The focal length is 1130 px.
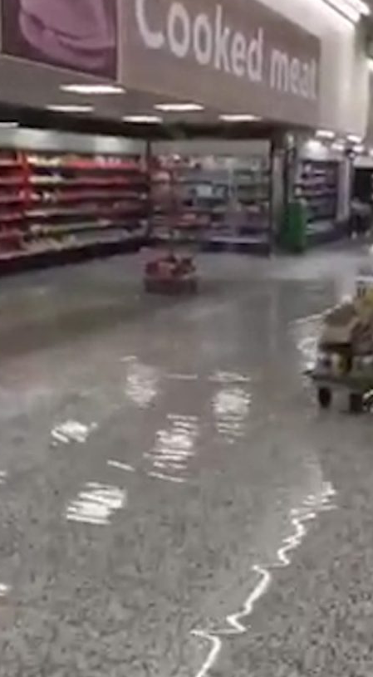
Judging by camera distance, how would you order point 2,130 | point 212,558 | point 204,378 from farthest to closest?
1. point 2,130
2. point 204,378
3. point 212,558

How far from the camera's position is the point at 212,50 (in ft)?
30.9

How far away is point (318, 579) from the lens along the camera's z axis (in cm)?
372

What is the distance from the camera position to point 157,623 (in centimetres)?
334

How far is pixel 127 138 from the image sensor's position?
1926 centimetres

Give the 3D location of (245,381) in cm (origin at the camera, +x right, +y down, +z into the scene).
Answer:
(38, 28, 732)

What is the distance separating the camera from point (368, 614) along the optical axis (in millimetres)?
3428

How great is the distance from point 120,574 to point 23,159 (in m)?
13.0

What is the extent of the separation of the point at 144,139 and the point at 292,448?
1479cm

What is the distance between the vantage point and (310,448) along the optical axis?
549 centimetres

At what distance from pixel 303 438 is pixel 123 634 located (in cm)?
259

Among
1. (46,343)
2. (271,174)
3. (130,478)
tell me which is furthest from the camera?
(271,174)

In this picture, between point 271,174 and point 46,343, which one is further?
point 271,174

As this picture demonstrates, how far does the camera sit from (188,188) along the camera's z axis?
1973 centimetres

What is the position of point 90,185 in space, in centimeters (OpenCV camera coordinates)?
(-157, -249, 1838)

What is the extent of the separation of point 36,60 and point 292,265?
1096 centimetres

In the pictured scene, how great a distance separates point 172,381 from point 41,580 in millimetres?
3656

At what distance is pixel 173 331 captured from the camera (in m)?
9.69

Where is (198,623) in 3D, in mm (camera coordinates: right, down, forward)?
(37, 838, 3338)

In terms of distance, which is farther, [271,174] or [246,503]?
[271,174]

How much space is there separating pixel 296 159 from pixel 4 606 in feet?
56.5

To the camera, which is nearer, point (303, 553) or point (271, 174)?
point (303, 553)

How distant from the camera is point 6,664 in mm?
3073
